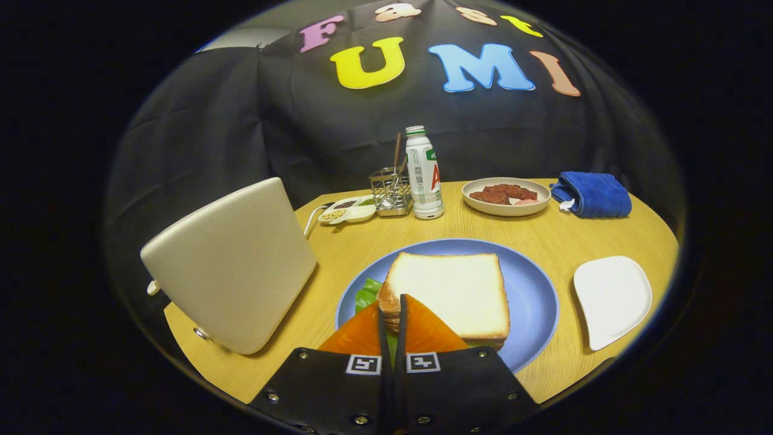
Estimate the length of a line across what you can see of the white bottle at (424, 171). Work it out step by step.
Real size ≈ 6.0 cm
Edges: (408, 174), (438, 170)
Size in the image = sqrt((438 - 408)^2 + (174 - 170)^2) = 30 px
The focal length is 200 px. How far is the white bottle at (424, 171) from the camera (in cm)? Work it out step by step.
Depth = focal length * real size / size in the image = 200 * 6.0 / 30 = 40.0 cm
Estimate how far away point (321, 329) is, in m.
0.181
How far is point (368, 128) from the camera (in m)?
0.678
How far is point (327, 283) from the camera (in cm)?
26.7
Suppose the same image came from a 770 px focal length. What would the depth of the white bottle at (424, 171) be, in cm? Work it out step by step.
Depth = focal length * real size / size in the image = 770 * 6.0 / 30 = 154.0 cm
